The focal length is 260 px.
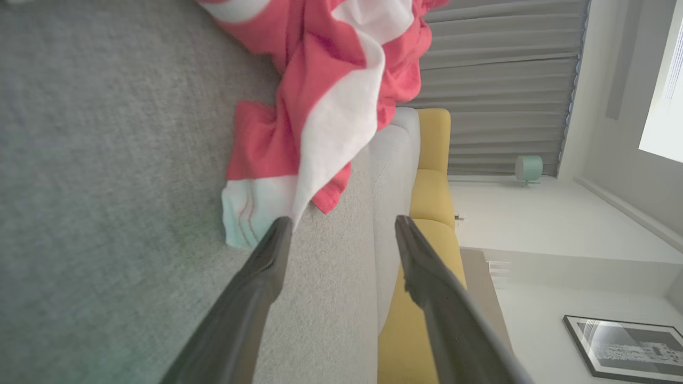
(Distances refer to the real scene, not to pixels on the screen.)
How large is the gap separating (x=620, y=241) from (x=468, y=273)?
1267 mm

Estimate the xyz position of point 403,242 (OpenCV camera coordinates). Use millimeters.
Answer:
(22, 14, 94)

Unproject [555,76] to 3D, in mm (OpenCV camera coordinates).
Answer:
(2434, -1449, 2861)

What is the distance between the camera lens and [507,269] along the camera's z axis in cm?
187.1

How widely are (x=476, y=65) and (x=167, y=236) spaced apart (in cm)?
376.7

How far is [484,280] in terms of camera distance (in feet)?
5.284

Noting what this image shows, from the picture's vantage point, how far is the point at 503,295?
1.803 m

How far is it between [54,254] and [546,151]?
414.6cm

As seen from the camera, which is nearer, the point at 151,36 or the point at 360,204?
the point at 151,36

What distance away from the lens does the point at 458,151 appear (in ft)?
11.395

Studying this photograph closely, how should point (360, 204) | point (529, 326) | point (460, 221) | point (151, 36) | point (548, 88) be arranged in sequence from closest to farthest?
point (151, 36) → point (360, 204) → point (529, 326) → point (460, 221) → point (548, 88)

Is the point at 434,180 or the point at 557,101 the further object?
the point at 557,101

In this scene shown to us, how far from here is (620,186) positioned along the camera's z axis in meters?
2.493

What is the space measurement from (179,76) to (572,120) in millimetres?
4076

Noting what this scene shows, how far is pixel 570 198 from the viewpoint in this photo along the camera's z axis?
2649 millimetres

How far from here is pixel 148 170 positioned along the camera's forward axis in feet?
0.281

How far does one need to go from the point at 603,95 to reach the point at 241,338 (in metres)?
4.166

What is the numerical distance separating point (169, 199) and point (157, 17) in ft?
0.201

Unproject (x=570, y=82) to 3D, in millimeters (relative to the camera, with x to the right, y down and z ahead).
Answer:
(2603, -1375, 2847)

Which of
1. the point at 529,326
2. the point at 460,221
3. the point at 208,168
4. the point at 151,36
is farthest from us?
the point at 460,221

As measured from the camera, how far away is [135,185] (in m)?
0.082

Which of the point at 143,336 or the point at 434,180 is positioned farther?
the point at 434,180

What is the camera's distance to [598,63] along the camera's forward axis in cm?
266.8
